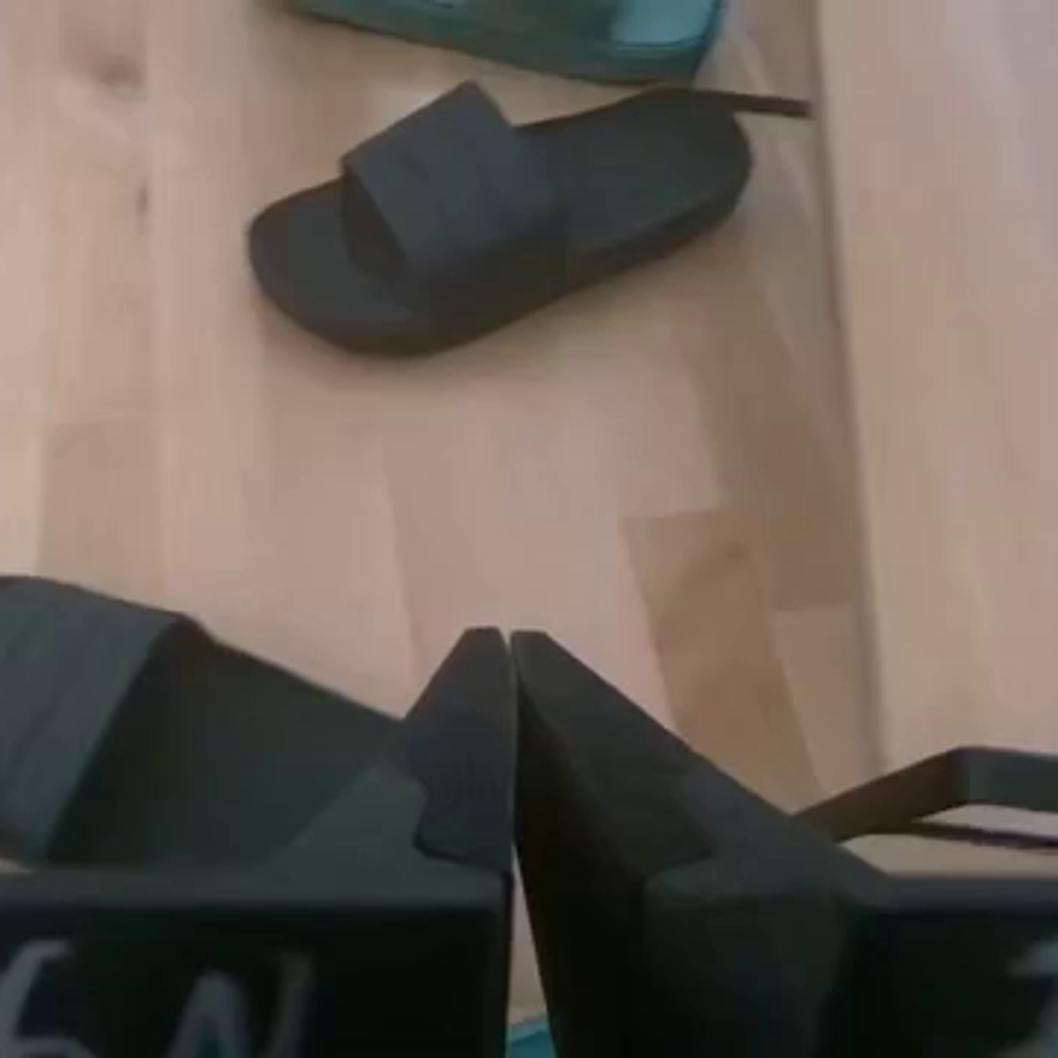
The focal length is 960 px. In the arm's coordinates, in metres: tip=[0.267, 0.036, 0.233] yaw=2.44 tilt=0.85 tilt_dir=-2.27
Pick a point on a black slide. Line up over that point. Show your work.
Black slide: pixel (483, 216)
Where the gripper would land: (455, 921)
Gap right in the image ~ 0.013 m
Gap up in the image ~ 0.264 m
Image right, in the arm's axes = (cos(yaw), sin(yaw)) = (cos(2.44), sin(2.44)) = (-0.764, 0.645)
Image up, in the arm's axes = (-sin(yaw), cos(yaw)) = (-0.645, -0.764)
Move = gap right * image right + gap up * image up = 0.013 * (-0.764, 0.645) + 0.264 * (-0.645, -0.764) = (-0.180, -0.193) m
New position = tip + move = (0.267, 0.036) + (-0.180, -0.193) = (0.087, -0.157) m
Distance to move = sqrt((-0.180)**2 + (-0.193)**2) = 0.264 m
Lined up before the move (within 0.02 m)? 0.264 >= 0.02, so no
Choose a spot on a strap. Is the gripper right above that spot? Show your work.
Strap: pixel (27, 689)
Where the gripper would land: (455, 921)
Gap right in the image ~ -0.135 m
Gap up in the image ~ 0.060 m
Image right, in the arm's axes = (cos(yaw), sin(yaw)) = (cos(2.44), sin(2.44)) = (-0.764, 0.645)
Image up, in the arm's axes = (-sin(yaw), cos(yaw)) = (-0.645, -0.764)
Move = gap right * image right + gap up * image up = -0.135 * (-0.764, 0.645) + 0.060 * (-0.645, -0.764) = (0.064, -0.133) m
New position = tip + move = (0.267, 0.036) + (0.064, -0.133) = (0.331, -0.097) m
Distance to move = sqrt(0.064**2 + (-0.133)**2) = 0.148 m
Lined up (within 0.02 m)? 0.148 >= 0.02, so no
